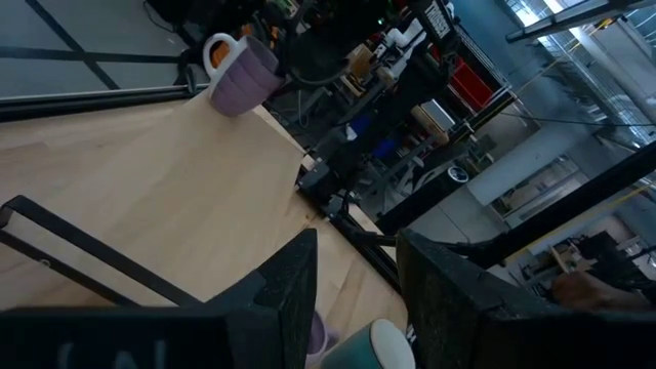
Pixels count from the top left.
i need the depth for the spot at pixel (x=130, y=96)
593mm
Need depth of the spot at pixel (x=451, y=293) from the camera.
69mm
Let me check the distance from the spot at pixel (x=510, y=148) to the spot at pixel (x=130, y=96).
4831mm
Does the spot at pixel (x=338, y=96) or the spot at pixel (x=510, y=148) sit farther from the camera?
the spot at pixel (x=510, y=148)
